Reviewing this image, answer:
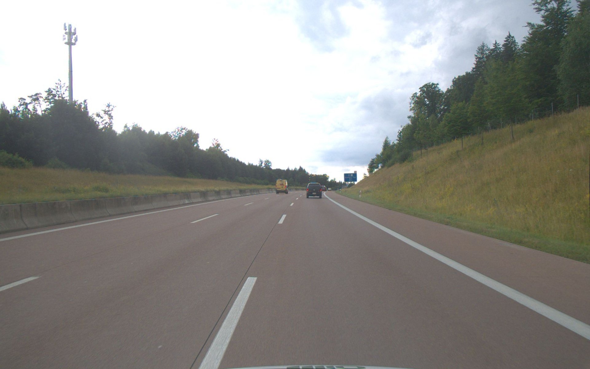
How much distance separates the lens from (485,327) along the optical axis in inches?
213

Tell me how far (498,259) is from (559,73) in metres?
45.0

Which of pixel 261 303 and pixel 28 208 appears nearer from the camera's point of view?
pixel 261 303

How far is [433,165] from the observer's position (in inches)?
2308

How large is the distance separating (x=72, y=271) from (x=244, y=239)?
227 inches

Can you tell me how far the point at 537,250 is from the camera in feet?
39.1

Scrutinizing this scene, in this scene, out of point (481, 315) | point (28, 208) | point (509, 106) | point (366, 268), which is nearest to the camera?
point (481, 315)

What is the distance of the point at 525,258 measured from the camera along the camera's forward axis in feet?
34.8

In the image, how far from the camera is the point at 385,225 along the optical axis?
1905 centimetres

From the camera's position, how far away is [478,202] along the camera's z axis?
90.7ft

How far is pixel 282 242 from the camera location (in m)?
13.2

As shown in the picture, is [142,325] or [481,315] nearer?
[142,325]

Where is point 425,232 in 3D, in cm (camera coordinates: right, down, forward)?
(421, 161, 1663)

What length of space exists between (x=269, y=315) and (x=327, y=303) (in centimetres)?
94

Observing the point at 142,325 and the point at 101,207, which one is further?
the point at 101,207

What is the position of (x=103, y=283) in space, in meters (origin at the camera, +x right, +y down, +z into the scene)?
(-3.03, 1.49, 7.66)

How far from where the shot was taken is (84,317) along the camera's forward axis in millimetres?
5621

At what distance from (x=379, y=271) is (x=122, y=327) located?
4.92 metres

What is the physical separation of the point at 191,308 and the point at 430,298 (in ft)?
10.6

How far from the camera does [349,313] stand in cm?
595

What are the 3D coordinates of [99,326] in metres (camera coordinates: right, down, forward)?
(-2.16, 1.48, 5.34)

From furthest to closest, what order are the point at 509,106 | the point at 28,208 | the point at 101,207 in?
the point at 509,106, the point at 101,207, the point at 28,208

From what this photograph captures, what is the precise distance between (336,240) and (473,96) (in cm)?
4365
